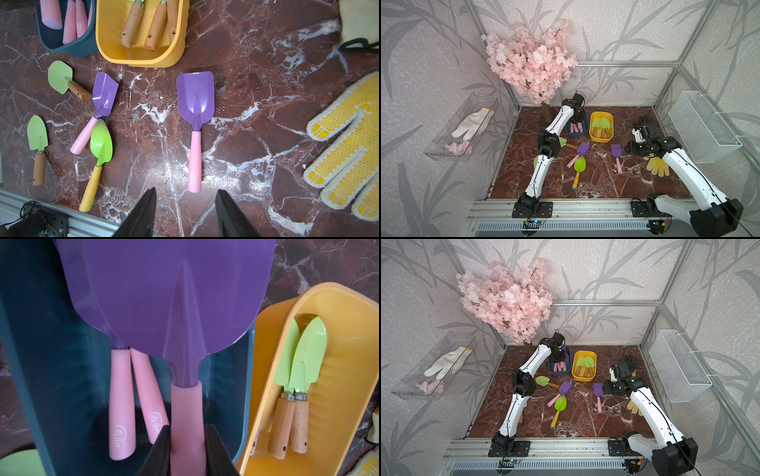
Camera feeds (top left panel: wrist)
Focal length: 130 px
> How far is the yellow-handled green shovel at x=101, y=141 beyond where the jaws currently end, along the gripper axis?
About 0.211 m
